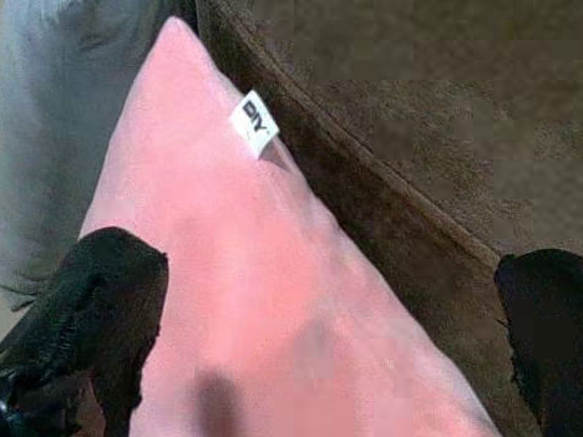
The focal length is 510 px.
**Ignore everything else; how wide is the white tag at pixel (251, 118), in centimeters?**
1.5 centimeters

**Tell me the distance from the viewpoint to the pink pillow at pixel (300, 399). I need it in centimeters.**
15.1 centimeters

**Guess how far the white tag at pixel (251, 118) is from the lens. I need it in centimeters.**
21.0 centimeters

